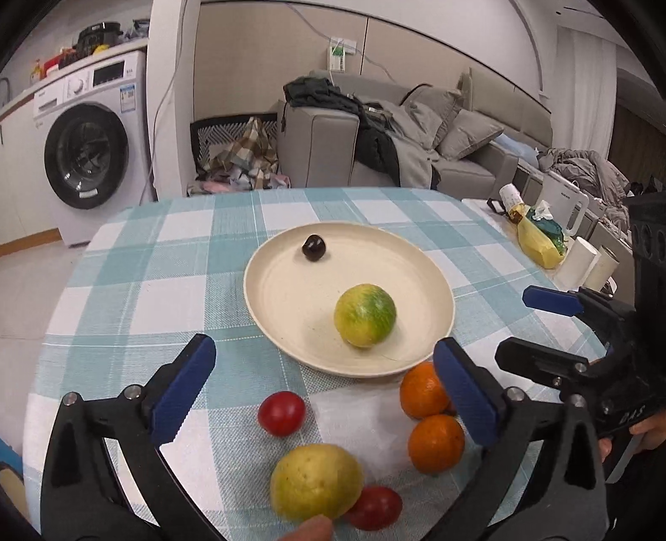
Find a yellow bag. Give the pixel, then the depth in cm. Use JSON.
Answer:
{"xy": [538, 244], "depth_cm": 50.1}

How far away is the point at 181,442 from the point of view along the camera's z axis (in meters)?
0.124

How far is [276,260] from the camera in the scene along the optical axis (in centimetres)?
26.3

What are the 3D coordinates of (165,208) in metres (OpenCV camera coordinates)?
(-0.262, -0.096, 0.340)

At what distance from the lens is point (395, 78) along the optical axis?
1375 mm

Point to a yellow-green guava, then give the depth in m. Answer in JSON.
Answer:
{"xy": [365, 315], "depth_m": 0.181}

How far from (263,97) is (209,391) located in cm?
157.5

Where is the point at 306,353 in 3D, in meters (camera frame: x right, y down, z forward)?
(-0.020, 0.063, 0.190)

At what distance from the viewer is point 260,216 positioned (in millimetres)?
352

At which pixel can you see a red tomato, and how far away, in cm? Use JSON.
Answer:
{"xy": [282, 412], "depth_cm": 13.6}

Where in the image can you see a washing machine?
[87, 143]

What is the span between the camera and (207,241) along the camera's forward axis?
29.0 centimetres

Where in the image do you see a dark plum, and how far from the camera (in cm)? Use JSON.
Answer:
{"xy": [314, 248], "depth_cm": 27.1}

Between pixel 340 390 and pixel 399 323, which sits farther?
pixel 399 323

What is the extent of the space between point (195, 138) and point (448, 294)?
150.0cm

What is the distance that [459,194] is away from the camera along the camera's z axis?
47.75 inches

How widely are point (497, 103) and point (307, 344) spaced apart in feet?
8.210

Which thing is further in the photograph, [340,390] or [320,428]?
[340,390]

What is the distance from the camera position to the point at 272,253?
26.2cm

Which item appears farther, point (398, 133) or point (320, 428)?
point (398, 133)

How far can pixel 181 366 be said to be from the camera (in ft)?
0.258

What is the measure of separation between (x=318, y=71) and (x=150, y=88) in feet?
3.113

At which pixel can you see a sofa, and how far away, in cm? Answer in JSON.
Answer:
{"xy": [466, 177], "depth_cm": 116.7}
